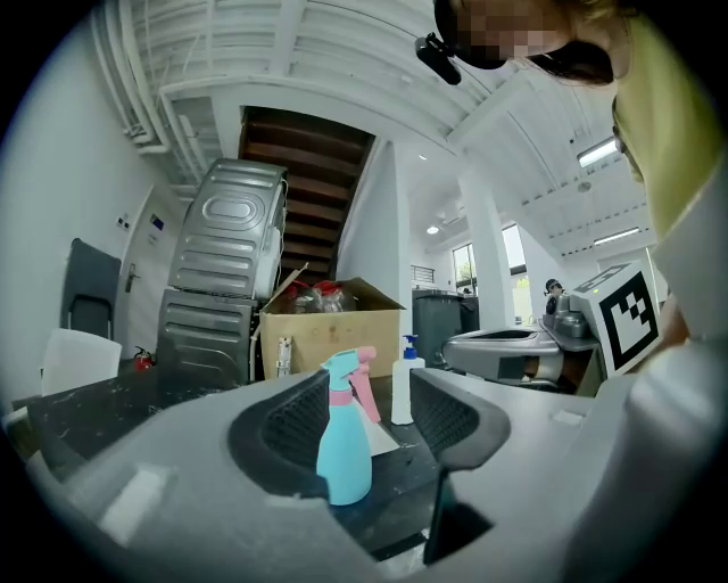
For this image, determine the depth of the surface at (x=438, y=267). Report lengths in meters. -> I'd say 7.67 m.
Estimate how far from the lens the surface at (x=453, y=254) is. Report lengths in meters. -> 8.09 m, roughly.
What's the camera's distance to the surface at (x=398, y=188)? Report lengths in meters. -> It's 1.17 m away.
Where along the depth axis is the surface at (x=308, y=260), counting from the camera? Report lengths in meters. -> Around 2.27 m.
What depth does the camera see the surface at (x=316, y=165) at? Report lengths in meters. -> Looks like 1.41 m.
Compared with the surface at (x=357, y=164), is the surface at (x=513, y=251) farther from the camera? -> Yes
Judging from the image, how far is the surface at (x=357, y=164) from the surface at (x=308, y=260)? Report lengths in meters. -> Roughly 1.35 m in a straight line.
